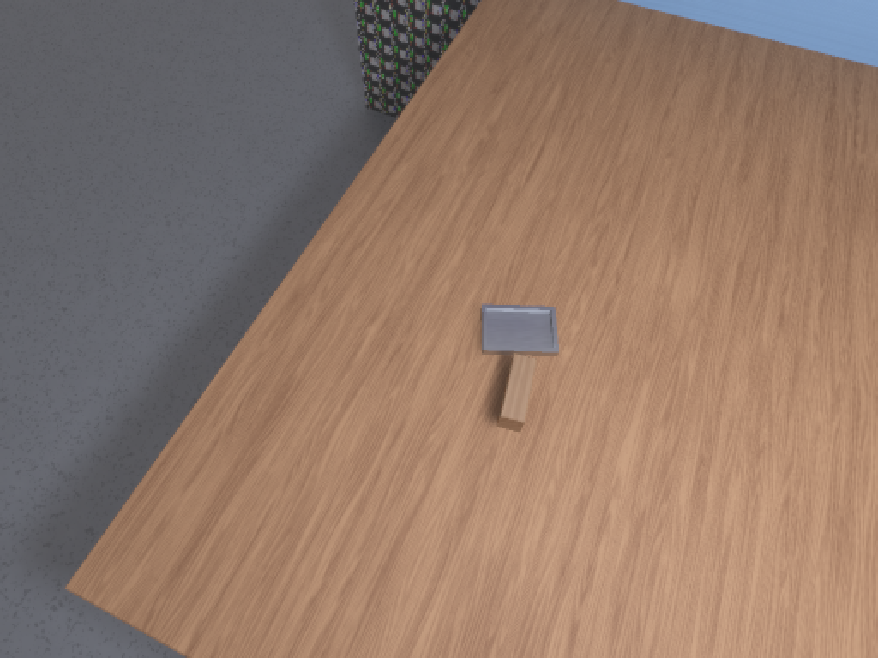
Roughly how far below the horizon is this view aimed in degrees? 61
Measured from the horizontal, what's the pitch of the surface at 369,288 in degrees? 0
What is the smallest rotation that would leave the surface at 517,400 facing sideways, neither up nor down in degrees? 90
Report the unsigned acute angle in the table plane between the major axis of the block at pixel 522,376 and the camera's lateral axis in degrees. 75
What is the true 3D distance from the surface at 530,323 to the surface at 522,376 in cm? 11
